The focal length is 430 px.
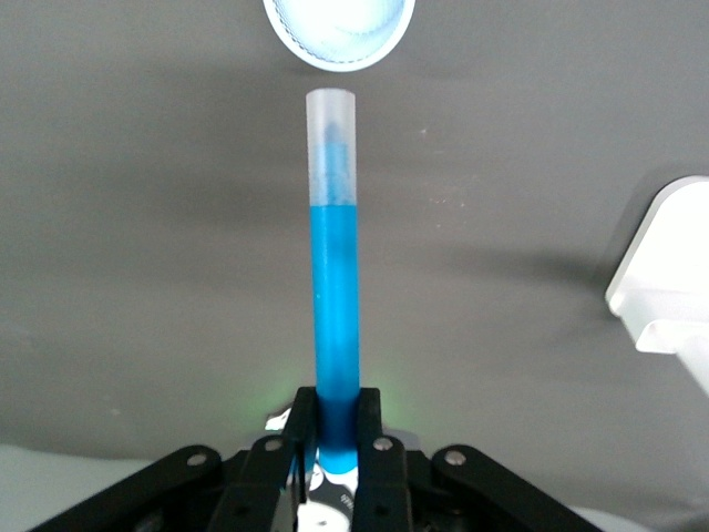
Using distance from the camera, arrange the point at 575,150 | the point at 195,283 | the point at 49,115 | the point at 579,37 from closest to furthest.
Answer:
the point at 579,37, the point at 575,150, the point at 49,115, the point at 195,283

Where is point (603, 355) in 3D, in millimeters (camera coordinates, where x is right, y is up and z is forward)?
(313, -112, 542)

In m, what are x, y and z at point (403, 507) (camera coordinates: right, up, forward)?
(0.009, -0.049, 0.087)

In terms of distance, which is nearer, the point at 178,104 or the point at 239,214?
the point at 178,104

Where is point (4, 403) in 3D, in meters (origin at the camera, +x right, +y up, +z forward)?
(-0.626, -0.242, 0.754)

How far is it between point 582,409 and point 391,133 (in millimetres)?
490

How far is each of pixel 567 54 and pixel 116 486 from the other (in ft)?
1.31

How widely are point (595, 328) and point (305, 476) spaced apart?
492 mm

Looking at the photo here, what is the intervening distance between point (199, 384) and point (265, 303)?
0.724 feet

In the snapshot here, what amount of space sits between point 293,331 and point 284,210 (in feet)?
0.61

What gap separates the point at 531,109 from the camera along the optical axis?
37.0cm

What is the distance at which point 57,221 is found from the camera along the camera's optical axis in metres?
0.49

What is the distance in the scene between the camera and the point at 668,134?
371mm

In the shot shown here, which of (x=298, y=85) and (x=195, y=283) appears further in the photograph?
(x=195, y=283)

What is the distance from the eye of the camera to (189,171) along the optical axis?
1.439 ft

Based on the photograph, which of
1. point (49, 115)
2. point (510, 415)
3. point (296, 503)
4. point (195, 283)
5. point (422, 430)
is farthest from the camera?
point (422, 430)

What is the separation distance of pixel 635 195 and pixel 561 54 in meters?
0.16

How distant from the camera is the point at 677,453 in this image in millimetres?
657

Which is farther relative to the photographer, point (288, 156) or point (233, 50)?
point (288, 156)

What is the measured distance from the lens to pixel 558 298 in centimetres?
49.4

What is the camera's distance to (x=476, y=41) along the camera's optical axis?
0.34 metres

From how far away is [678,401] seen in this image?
0.58 meters

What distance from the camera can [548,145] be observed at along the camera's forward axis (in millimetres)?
387
